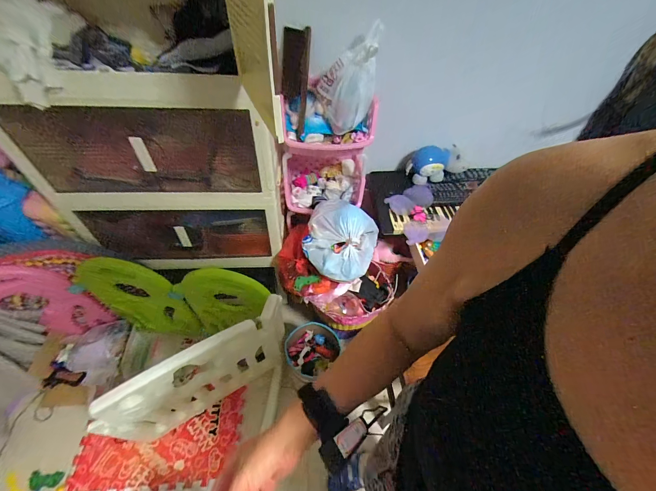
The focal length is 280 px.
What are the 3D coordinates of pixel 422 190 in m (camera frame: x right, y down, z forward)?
(0.448, -0.260, 1.349)

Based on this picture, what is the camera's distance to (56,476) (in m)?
1.04

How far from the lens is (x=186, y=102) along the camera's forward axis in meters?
0.73

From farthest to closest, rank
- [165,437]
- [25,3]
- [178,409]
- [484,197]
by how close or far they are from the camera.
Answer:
1. [165,437]
2. [178,409]
3. [25,3]
4. [484,197]

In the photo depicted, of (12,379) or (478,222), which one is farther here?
(12,379)

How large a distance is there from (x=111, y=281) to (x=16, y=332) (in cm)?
40.0

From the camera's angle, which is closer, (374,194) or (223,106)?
(223,106)

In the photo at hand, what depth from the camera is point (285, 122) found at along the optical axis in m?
0.97

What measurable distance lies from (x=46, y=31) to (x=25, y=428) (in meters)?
1.37

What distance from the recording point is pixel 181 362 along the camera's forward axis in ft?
2.60

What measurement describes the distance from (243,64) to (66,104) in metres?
0.45

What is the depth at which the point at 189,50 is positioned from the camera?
82.3cm

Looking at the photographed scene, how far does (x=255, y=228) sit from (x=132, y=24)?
72.3 cm

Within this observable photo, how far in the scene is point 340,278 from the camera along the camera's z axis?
101.7cm

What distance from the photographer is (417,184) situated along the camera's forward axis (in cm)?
134.9

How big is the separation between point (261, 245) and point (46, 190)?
2.269ft

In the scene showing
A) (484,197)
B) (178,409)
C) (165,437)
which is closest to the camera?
(484,197)

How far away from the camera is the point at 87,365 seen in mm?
1079

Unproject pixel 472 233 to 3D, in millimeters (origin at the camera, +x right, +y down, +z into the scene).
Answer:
(147, -12, 289)

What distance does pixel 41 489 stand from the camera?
3.344 feet

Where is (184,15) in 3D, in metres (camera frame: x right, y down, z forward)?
(-0.362, -0.579, 0.717)

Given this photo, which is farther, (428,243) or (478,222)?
(428,243)

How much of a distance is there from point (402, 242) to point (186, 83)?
1.04 metres
